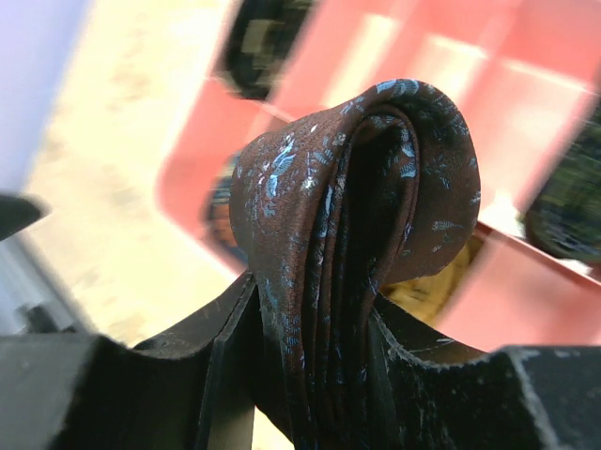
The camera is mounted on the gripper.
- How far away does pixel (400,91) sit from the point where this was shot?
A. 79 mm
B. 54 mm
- A. 79 mm
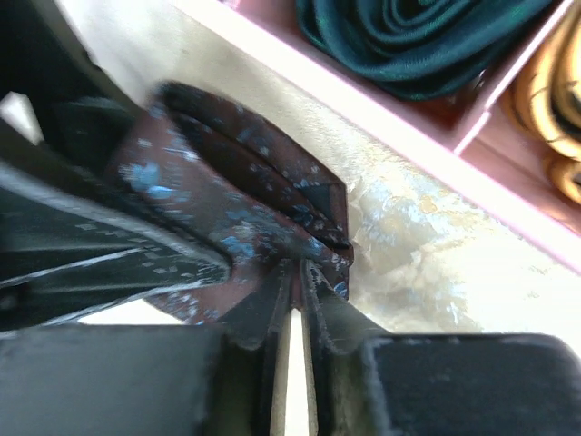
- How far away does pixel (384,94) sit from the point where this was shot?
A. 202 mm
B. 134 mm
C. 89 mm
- C. 89 mm
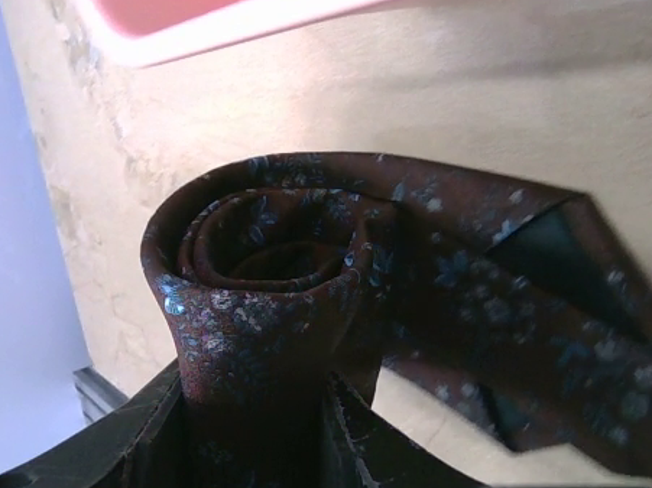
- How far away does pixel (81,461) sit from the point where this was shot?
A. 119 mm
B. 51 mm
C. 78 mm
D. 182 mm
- C. 78 mm
